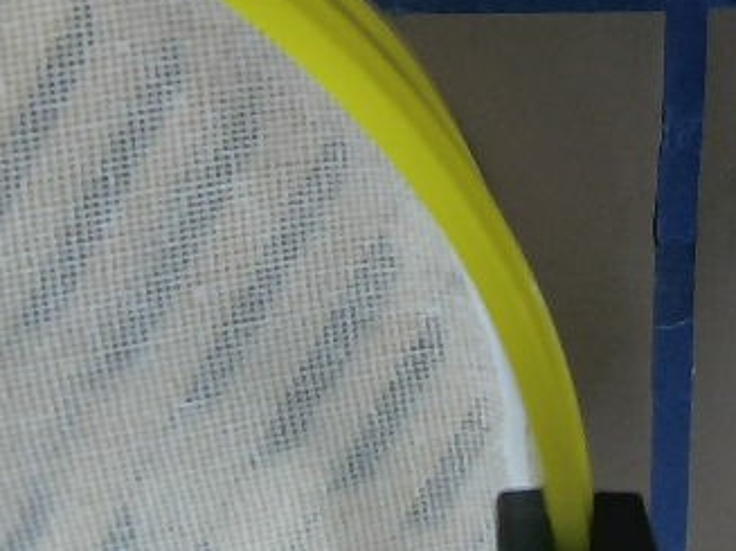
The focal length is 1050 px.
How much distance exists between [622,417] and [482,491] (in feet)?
0.319

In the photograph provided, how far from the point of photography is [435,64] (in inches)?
9.63

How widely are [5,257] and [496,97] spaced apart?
0.116m

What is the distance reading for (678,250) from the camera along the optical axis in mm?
252

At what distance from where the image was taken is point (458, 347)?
0.572 feet

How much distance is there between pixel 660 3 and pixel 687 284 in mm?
70

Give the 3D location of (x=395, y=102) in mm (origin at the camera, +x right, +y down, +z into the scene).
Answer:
(4, -24, 143)

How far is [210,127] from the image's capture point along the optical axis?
0.170 m

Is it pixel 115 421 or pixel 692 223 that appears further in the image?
pixel 692 223

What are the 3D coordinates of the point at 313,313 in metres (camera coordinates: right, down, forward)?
(-0.009, 0.006, 0.180)

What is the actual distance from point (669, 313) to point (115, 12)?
6.13 inches

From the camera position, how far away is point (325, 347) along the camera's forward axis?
18.2 centimetres

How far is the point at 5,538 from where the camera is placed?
0.669 feet

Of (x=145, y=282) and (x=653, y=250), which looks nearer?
(x=145, y=282)

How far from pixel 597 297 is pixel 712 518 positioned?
0.069 m

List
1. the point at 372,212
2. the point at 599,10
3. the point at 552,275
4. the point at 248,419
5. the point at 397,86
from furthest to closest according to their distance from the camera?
1. the point at 552,275
2. the point at 599,10
3. the point at 248,419
4. the point at 372,212
5. the point at 397,86

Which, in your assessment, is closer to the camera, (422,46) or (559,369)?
(559,369)

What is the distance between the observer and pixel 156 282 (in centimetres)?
18.3

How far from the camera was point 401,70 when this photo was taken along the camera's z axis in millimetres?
148

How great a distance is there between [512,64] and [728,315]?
3.29 inches

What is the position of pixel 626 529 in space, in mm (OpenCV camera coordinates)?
(36, 35, 145)

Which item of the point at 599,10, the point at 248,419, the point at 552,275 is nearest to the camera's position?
the point at 248,419

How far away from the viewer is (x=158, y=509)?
19.8 centimetres
